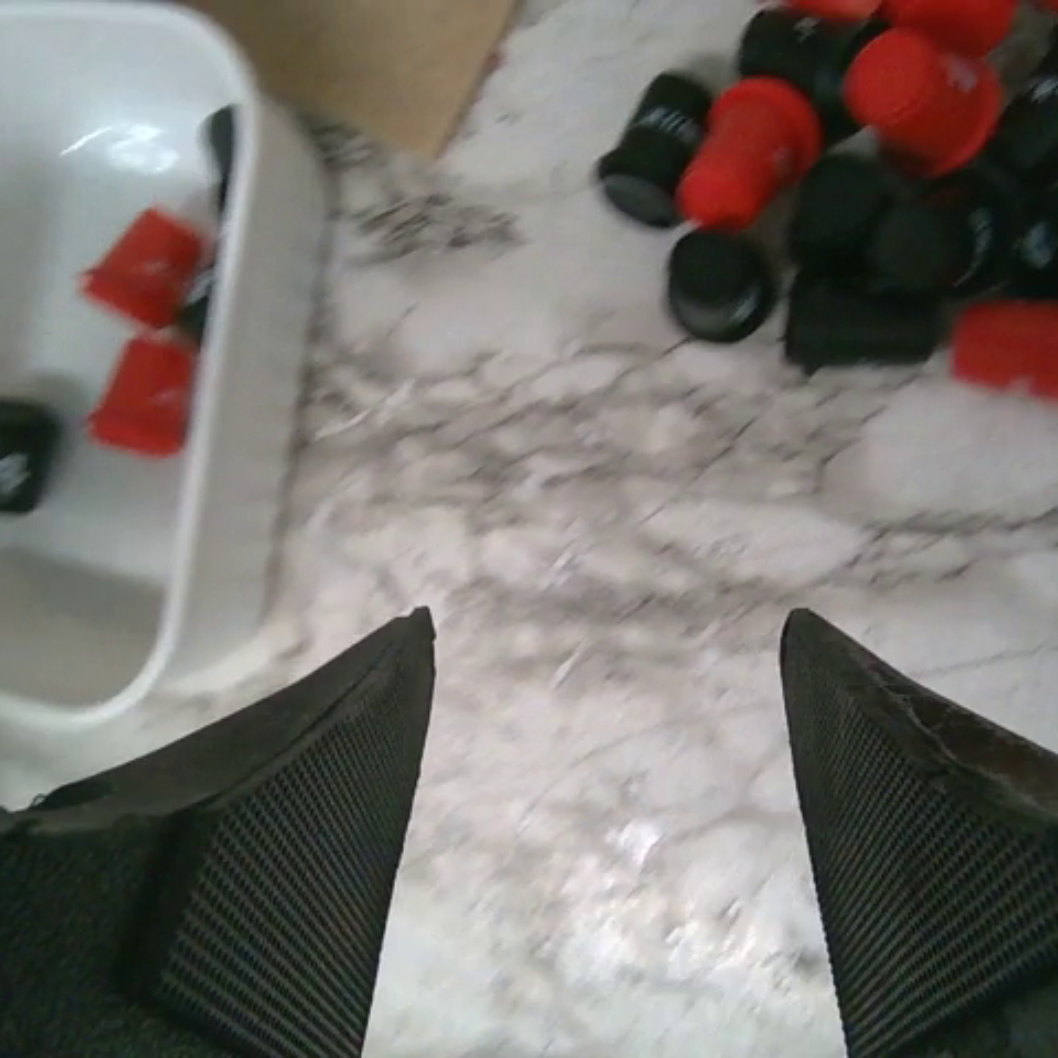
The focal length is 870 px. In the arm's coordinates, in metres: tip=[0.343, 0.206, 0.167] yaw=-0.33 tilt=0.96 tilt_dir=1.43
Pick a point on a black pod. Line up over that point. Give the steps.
Black pod: at (642, 175)
Where the gripper would land: (721, 612)
Offset right in the picture ≈ -0.017 m
Offset up in the picture ≈ 0.138 m
Picture right, in the arm's axes = (cos(yaw), sin(yaw)) = (cos(-0.33), sin(-0.33)) = (0.946, -0.324)
Picture up, in the arm's axes = (-sin(yaw), cos(yaw)) = (0.324, 0.946)
Move = offset right × picture right + offset up × picture up = -0.017 × (0.946, -0.324) + 0.138 × (0.324, 0.946) = (0.029, 0.136) m
New position = tip + move = (0.343, 0.206) + (0.029, 0.136) = (0.372, 0.342) m
Length of the move = √(0.029² + 0.136²) = 0.139 m
Already lined up (within 0.02 m)? 0.139 ≥ 0.02, so no
